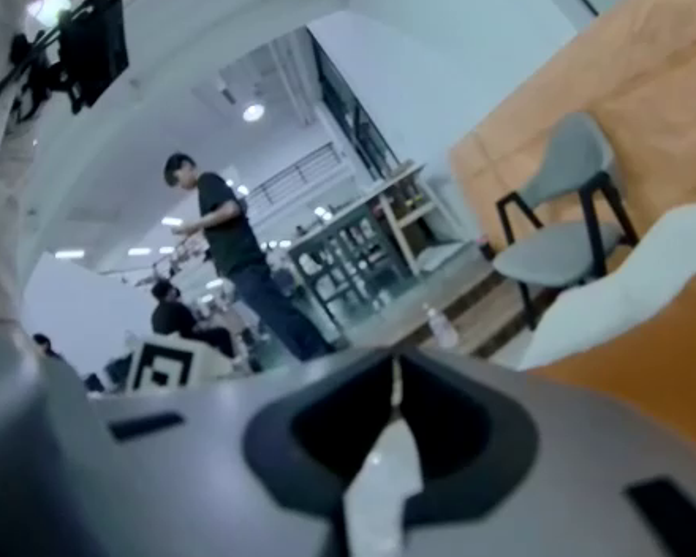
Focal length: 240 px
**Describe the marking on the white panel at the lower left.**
It has a black and white square pattern, like a fiducial marker.

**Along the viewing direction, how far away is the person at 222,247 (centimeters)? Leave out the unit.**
125

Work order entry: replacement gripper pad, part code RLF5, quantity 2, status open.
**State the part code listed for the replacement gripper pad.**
The part code is RLF5.

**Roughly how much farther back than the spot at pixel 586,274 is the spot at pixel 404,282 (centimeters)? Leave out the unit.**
152

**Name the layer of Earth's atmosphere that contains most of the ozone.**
The stratosphere

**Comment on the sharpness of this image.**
The image is rather soft and blurry, with little fine detail.

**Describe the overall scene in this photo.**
A tilted wide-angle view shows a large indoor space with a person in dark clothes standing, and others seated farther back. A chair with dark legs stands on the right near a tan-orange surface, and a tall table is in the middle distance. Grey and black parts of the gripper fill the bottom of the view.

